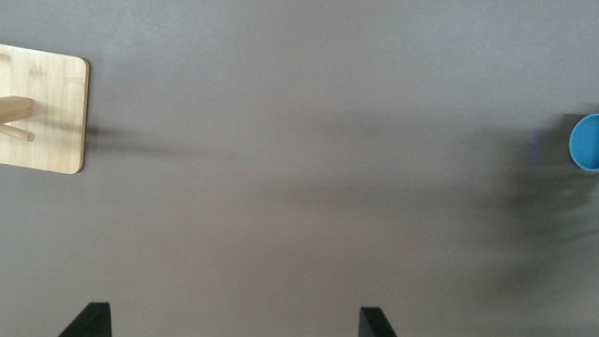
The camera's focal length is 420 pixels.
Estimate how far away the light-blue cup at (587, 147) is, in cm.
57.3
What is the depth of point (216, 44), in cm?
55.7
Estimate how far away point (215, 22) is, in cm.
55.0
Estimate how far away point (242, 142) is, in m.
0.589
